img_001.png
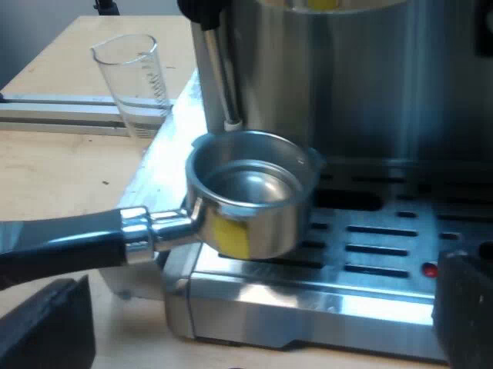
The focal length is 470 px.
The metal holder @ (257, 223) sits 19.7 centimetres from the camera.
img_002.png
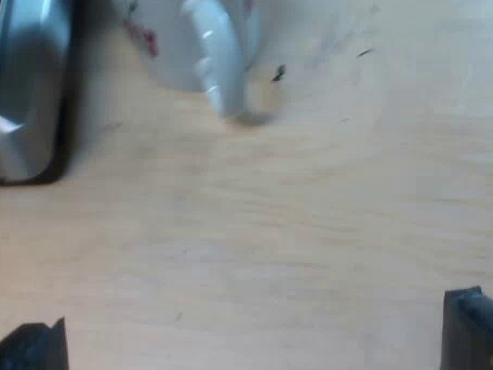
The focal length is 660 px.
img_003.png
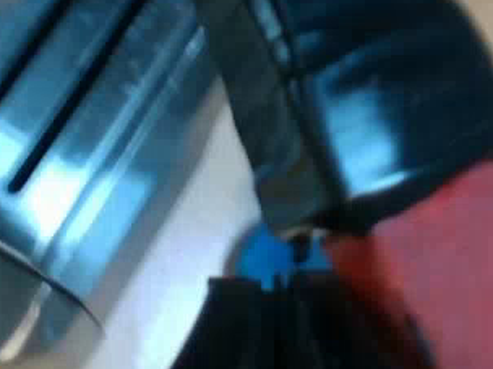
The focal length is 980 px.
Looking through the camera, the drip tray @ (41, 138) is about 23.7 centimetres away.
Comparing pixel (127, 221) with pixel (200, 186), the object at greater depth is pixel (200, 186).
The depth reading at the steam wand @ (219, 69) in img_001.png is 30.6 centimetres.
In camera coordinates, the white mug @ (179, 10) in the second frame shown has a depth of 34.6 centimetres.
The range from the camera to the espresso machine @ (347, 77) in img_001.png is 30.1 centimetres.
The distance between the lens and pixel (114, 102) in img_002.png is 41.6 centimetres.
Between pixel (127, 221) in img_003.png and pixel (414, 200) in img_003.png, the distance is 13.7 centimetres.
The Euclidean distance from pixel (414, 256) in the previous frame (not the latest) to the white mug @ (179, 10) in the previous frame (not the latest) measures 17.9 centimetres.
